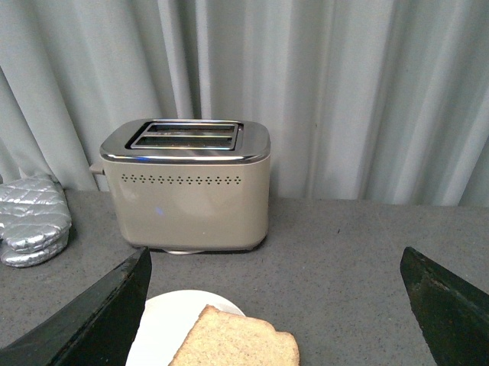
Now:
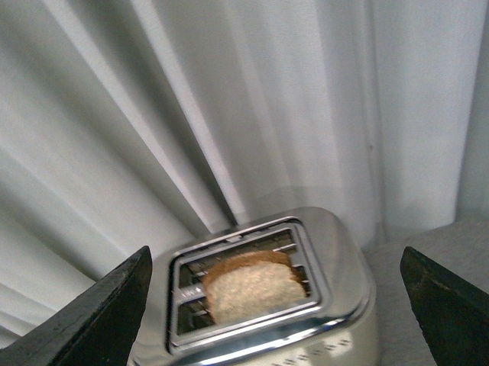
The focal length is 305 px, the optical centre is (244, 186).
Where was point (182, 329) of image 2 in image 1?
[139, 144]
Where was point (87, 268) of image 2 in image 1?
[80, 132]
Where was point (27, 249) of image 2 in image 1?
[49, 89]
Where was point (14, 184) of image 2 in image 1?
[63, 40]
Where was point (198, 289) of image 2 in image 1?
[158, 133]
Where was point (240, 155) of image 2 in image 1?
[222, 82]
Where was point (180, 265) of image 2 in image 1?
[153, 125]
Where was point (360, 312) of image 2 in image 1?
[253, 158]
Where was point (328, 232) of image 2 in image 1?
[256, 130]
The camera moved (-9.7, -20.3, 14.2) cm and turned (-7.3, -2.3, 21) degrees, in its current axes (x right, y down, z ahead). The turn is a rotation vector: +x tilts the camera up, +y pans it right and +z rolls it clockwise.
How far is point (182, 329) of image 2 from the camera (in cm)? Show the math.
Match in image 1: (139, 144)
Lens distortion: small
With the camera's turn undone = (139, 144) rotated by (7.3, 2.3, -21) degrees = (135, 144)
Parallax in y = 144 − 329 = -185 px
Pixels from centre = 144 − 186 = -42 px
Depth = (focal length × move down − pixels from centre × move ahead) / parallax = (305 × (-20.3) − (-42) × 14.2) / (-185) = (-6191.5 − (-596.4)) / (-185) = -5595.1 / (-185) = 30.2 cm
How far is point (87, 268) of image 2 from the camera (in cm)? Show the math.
Match in image 1: (80, 132)
Lens distortion: small
With the camera's turn undone = (80, 132) rotated by (7.3, 2.3, -21) degrees = (77, 154)
Parallax in y = 154 − 268 = -114 px
Pixels from centre = 154 − 186 = -32 px
Depth = (focal length × move down − pixels from centre × move ahead) / parallax = (305 × (-20.3) − (-32) × 14.2) / (-114) = (-6191.5 − (-454.4)) / (-114) = -5737.1 / (-114) = 50.3 cm
